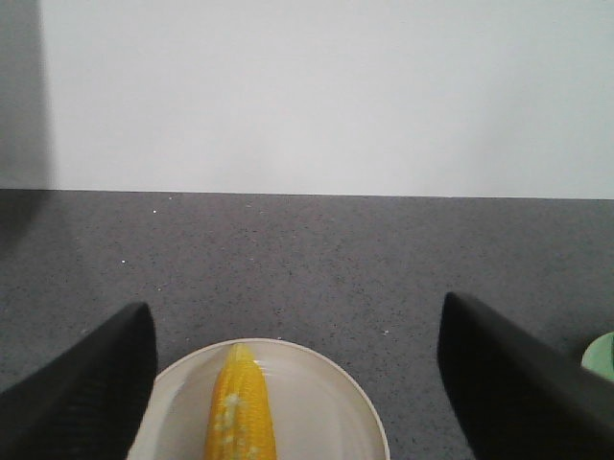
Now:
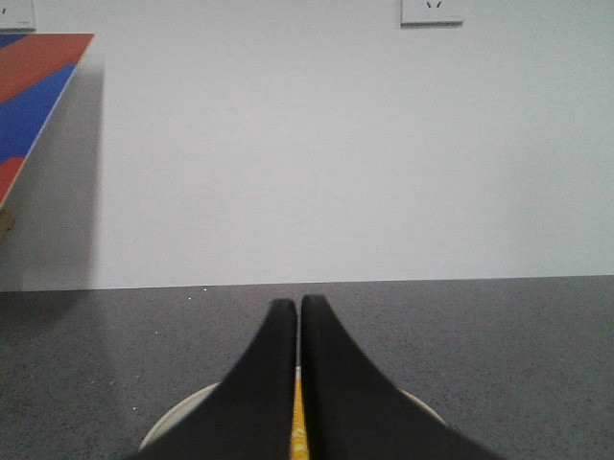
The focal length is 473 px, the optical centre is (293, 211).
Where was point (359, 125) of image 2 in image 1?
[340, 33]
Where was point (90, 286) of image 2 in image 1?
[51, 186]
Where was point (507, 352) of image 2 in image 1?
hidden
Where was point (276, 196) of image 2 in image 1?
[244, 107]
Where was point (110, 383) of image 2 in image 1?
[83, 332]
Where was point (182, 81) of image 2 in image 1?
out of view
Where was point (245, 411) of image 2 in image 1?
on the gripper
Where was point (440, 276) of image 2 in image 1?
[404, 191]
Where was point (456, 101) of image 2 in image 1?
[452, 12]
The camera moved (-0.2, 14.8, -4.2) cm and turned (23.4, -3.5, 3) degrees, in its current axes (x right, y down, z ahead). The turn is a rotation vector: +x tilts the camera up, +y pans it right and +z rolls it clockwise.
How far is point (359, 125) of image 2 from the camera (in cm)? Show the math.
Same point in image 1: (340, 33)
Lens distortion: small
With the camera's turn undone = (340, 33) rotated by (-23.4, 3.5, -3) degrees = (362, 231)
Shift in y = 231 - 125 = 106 px
Pixels from centre = 231 - 211 = 20 px
Depth = (focal length * move down - pixels from centre * move ahead) / shift = (473 * 14.8 - 20 * (-4.2)) / 106 = (7000.4 - (-84)) / 106 = 7084.4 / 106 = 66.8 cm
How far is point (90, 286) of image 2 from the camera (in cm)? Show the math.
Same point in image 1: (51, 186)
Lens distortion: small
With the camera's turn undone = (51, 186) rotated by (-23.4, 3.5, -3) degrees = (76, 397)
Shift in y = 397 - 286 = 111 px
Pixels from centre = 397 - 211 = 186 px
Depth = (focal length * move down - pixels from centre * move ahead) / shift = (473 * 14.8 - 186 * (-4.2)) / 111 = (7000.4 - (-781.2)) / 111 = 7781.6 / 111 = 70.1 cm
